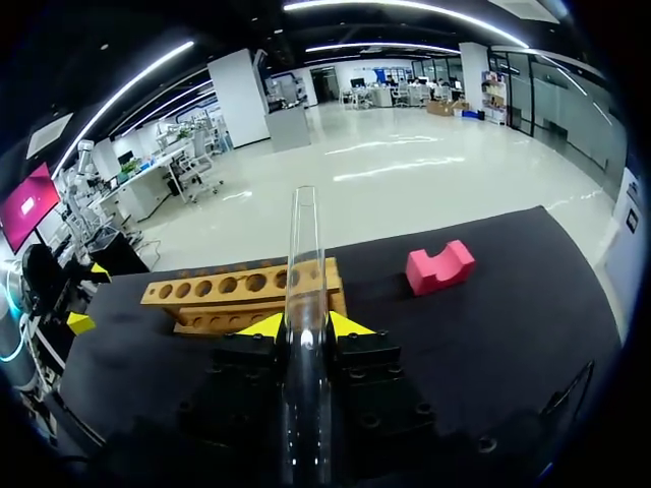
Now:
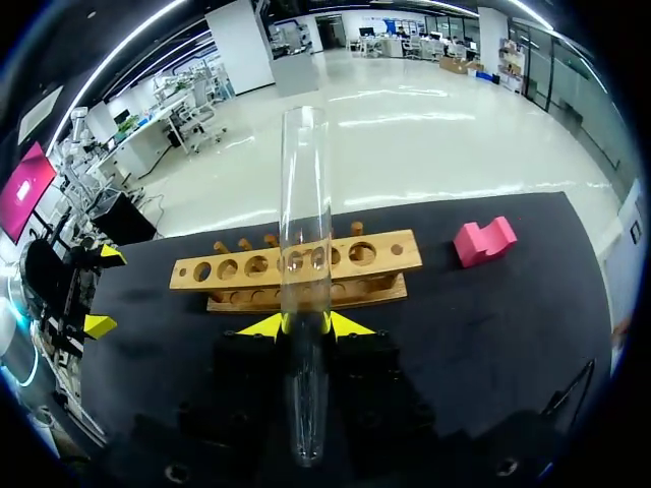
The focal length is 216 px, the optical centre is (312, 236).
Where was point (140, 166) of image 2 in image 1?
[140, 210]
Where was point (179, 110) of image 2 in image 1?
[179, 158]
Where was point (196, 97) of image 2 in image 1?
[196, 147]
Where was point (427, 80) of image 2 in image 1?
[415, 127]
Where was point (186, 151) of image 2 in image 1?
[184, 201]
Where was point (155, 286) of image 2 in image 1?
[137, 311]
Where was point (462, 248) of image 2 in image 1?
[411, 277]
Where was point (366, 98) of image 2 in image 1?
[357, 150]
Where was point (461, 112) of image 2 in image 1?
[448, 154]
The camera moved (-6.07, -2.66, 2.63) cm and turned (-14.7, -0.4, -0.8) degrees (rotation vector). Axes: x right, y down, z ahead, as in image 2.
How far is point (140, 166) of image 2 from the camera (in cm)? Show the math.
In image 1: (140, 210)
Lens distortion: too large to triangulate
Depth by eye: about 249.7 cm
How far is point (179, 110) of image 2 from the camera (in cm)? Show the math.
In image 1: (179, 158)
Lens distortion: too large to triangulate
Depth by eye: about 234.3 cm
